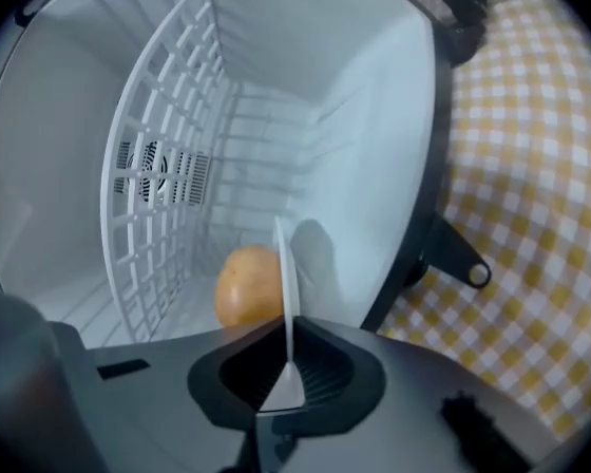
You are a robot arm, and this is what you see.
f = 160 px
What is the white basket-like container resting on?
A checkered cloth
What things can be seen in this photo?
A rounded orange object, a white plastic basket with a grid divider, a thin white piece between the gripper's jaws, and a yellow, grey and white checkered cloth.
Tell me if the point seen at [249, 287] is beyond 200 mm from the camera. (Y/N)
N
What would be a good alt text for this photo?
A gripper's view into a white plastic basket holding a rounded orange object, with a checkered cloth alongside.
